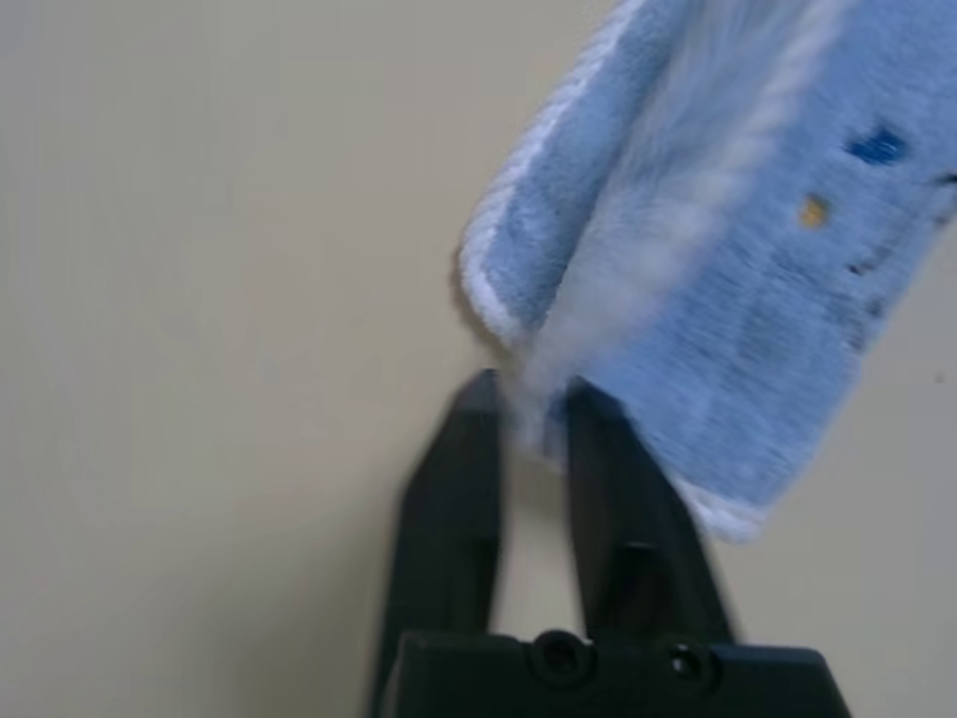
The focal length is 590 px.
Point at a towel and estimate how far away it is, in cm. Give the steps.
Position in the image: (788, 205)
Endpoints: (541, 110), (892, 310)
Apparent size = √((892 − 541)² + (310 − 110)²) = 404 px
Physical size ≈ 10.2 cm
Distance = focal length × physical size / apparent size = 590 × 10.2 / 404 = 14.9 cm
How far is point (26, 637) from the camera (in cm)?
21.3
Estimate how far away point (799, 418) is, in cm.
14.6
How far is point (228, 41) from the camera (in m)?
0.197
